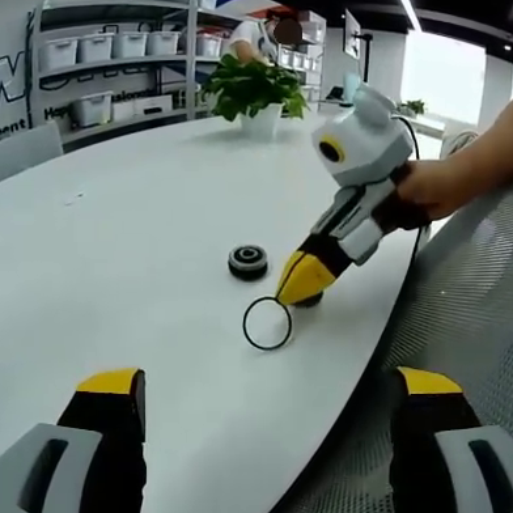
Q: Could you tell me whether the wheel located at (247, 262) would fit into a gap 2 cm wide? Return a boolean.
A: False
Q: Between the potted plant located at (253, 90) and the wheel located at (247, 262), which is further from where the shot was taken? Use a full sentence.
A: Checking the wheel located at (247, 262) against the potted plant located at (253, 90), the farther from the camera turns out to be the potted plant.
